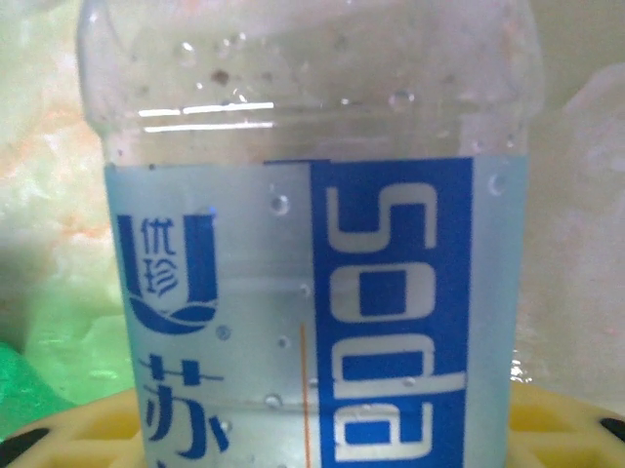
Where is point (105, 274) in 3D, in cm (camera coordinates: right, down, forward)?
(-6.7, 1.3, 12.0)

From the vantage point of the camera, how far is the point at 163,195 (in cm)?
4.6

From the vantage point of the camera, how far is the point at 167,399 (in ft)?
0.165

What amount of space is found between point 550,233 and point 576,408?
0.042 metres

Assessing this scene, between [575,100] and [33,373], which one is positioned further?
[33,373]

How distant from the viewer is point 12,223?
125 millimetres

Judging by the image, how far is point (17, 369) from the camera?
0.430ft

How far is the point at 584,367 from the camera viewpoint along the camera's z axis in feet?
0.312

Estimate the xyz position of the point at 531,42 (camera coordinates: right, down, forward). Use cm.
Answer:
(4.9, -4.3, 8.5)

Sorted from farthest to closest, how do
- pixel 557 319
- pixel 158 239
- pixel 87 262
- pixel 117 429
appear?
pixel 87 262, pixel 557 319, pixel 117 429, pixel 158 239

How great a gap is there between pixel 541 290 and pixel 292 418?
0.076 m

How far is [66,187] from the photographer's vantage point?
0.387 ft

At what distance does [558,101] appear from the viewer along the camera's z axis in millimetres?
86

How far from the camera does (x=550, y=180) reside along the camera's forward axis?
3.53 inches

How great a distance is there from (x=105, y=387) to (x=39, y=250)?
5.1cm

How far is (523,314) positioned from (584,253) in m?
0.020

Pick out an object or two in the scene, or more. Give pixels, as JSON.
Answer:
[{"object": "clear bottle", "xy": [312, 293]}]
